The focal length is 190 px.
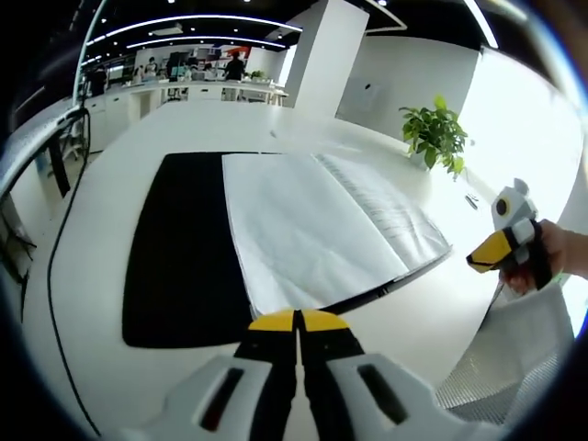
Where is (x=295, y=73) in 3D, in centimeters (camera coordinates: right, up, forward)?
(-2.4, 222.9, 232.5)

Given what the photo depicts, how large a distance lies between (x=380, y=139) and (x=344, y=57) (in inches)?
89.76

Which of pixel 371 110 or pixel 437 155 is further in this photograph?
pixel 371 110

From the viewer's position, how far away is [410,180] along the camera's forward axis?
1.709ft

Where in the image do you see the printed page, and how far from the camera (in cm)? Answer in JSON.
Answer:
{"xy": [386, 207], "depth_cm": 30.6}

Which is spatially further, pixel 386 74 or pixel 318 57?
pixel 386 74

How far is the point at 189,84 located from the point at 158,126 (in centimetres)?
212.2

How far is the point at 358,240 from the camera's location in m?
0.225

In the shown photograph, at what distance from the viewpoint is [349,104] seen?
3.119 meters

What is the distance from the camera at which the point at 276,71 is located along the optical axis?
5.293m

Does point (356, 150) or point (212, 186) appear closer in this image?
point (212, 186)

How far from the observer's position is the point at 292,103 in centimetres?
251.4

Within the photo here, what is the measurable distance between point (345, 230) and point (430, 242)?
0.537ft

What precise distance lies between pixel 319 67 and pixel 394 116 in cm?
135.0

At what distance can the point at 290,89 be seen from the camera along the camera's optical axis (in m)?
2.486

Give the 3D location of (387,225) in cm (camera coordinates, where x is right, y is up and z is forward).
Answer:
(13.3, -0.7, 26.3)

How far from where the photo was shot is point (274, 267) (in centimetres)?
17.4

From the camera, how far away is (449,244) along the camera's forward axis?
0.271m
